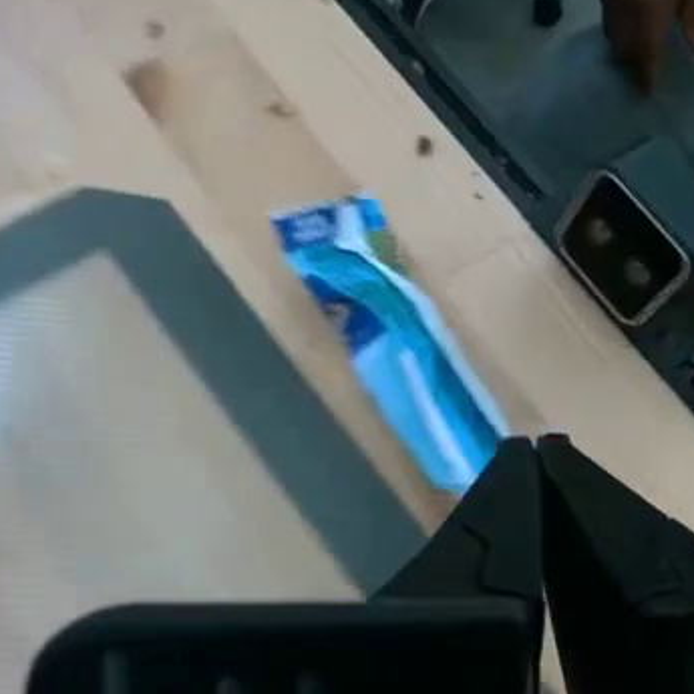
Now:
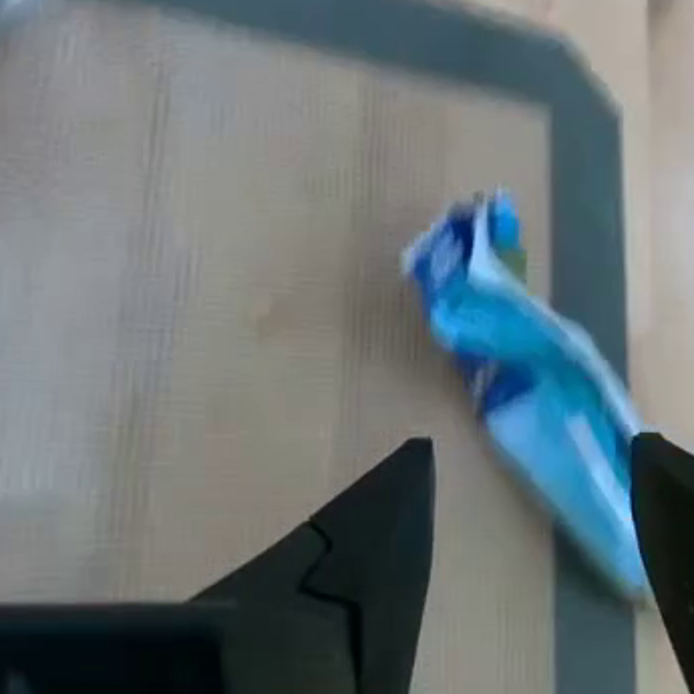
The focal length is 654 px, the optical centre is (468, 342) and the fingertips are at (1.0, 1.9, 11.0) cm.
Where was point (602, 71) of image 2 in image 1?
[132, 183]
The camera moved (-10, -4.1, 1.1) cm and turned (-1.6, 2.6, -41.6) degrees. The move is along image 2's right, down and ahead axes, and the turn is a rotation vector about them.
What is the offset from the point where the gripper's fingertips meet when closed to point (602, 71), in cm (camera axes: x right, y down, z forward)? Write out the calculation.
In image 1: (132, 183)
Lens distortion: small
Without the rotation = (132, 183) rotated by (1.6, -2.6, 41.6) degrees = (297, -38)
Disparity in x = 297 - 602 = -305 px
Pixels from centre = 297 - 468 = -171 px
Depth = (focal length · move right - pixels from centre · move ahead) / disparity = (654 · (-10) - (-171) · 1.1) / (-305) = (-6540 - (-188.1)) / (-305) = -6351.9 / (-305) = 20.8 cm
Right of the camera = (x - centre x) · depth / focal length = (602 - 468) · 20.8 / 654 = 4.3 cm
Down from the camera = (y - centre y) · depth / focal length = (71 - 342) · 20.8 / 654 = -8.6 cm
From the fingertips = (right, down, depth) - fingertips = (4.3, -8.6, 20.8) - (1.0, 1.9, 11.0) = (3.3, -10.5, 9.8) cm
Between the fingers? no
